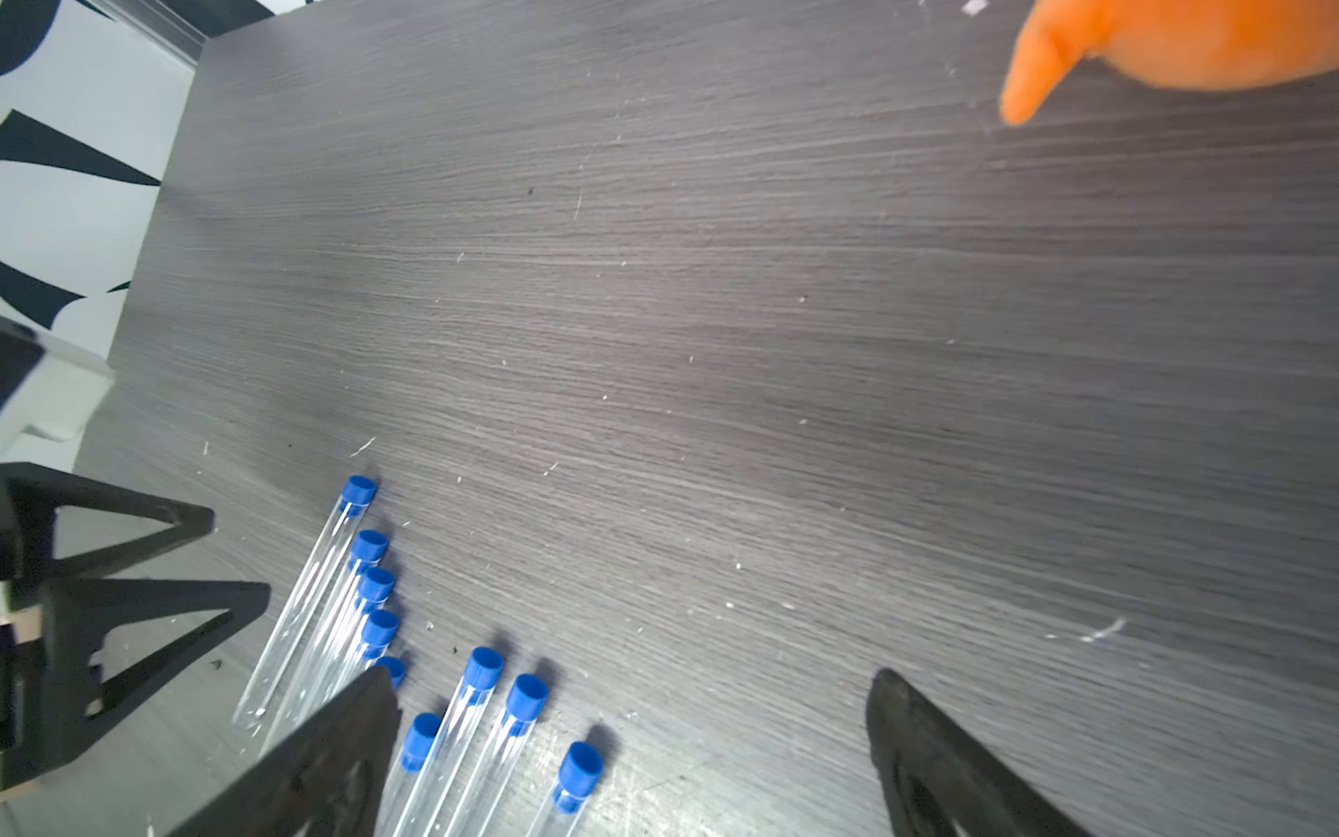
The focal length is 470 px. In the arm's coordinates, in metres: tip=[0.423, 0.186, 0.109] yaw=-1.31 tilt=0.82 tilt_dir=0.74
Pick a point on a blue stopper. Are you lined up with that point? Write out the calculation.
Blue stopper: pixel (485, 660)
Spot straight below the gripper: (760, 624)
Gap right in the picture ~ -0.126 m
Gap up in the picture ~ -0.023 m
Picture right, in the arm's axes = (cos(yaw), sin(yaw)) = (cos(-1.31), sin(-1.31)) = (0.258, -0.966)
Picture up, in the arm's axes = (-sin(yaw), cos(yaw)) = (0.966, 0.258)
Move = gap right * picture right + gap up * picture up = -0.126 * (0.258, -0.966) + (-0.023) * (0.966, 0.258) = (-0.055, 0.116) m
Goal = tip + move = (0.423, 0.186) + (-0.055, 0.116) = (0.368, 0.302) m
Distance to move = sqrt((-0.055)**2 + 0.116**2) = 0.128 m
Lined up (within 0.02 m)? 0.128 >= 0.02, so no
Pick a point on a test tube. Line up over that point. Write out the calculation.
Test tube: pixel (360, 489)
Spot straight below the gripper: (760, 624)
Gap right in the picture ~ -0.231 m
Gap up in the picture ~ 0.054 m
Picture right, in the arm's axes = (cos(yaw), sin(yaw)) = (cos(-1.31), sin(-1.31)) = (0.258, -0.966)
Picture up, in the arm's axes = (-sin(yaw), cos(yaw)) = (0.966, 0.258)
Move = gap right * picture right + gap up * picture up = -0.231 * (0.258, -0.966) + 0.054 * (0.966, 0.258) = (-0.007, 0.237) m
Goal = tip + move = (0.423, 0.186) + (-0.007, 0.237) = (0.416, 0.423) m
Distance to move = sqrt((-0.007)**2 + 0.237**2) = 0.237 m
Lined up to begin with (within 0.02 m)? 0.237 >= 0.02, so no
